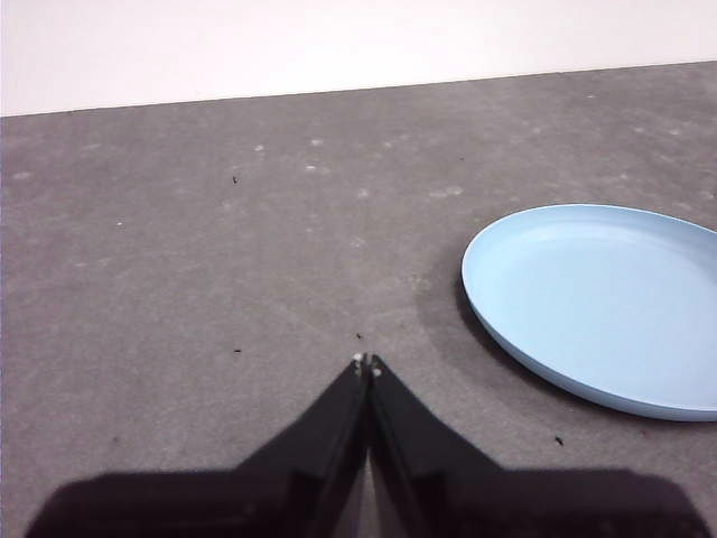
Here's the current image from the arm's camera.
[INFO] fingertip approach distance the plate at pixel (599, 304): 18.4 centimeters
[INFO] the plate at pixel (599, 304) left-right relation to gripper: right
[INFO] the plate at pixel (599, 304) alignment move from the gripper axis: 14.9 centimeters right, 6.4 centimeters down
